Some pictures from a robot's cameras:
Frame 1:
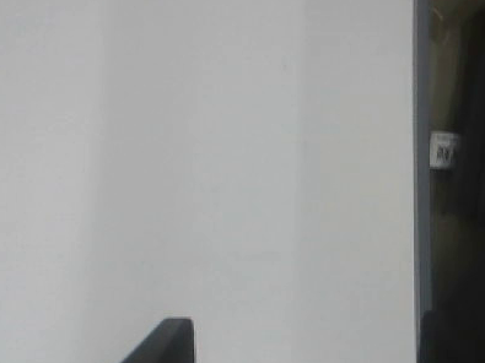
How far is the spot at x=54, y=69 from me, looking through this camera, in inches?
20 inches
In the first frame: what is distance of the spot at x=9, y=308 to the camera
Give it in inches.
19 inches
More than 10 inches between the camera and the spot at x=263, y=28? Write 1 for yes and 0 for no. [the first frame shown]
1
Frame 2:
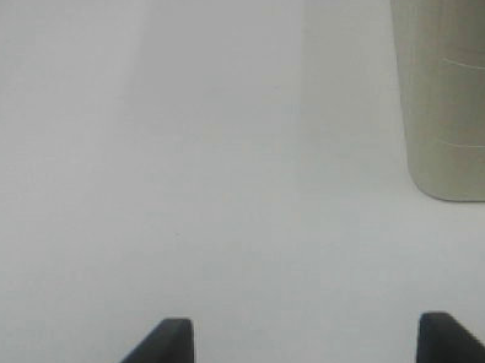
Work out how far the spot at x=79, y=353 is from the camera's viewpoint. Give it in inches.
16 inches
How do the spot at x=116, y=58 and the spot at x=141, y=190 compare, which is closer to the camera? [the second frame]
The spot at x=141, y=190
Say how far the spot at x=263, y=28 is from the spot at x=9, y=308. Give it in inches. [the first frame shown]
11 inches
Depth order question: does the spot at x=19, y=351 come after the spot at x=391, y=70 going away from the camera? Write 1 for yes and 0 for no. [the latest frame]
0
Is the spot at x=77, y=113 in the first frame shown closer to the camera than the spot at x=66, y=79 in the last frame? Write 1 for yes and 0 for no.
1
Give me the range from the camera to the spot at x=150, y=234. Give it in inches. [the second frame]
18 inches
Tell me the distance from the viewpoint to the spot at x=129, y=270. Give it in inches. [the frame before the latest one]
18 inches
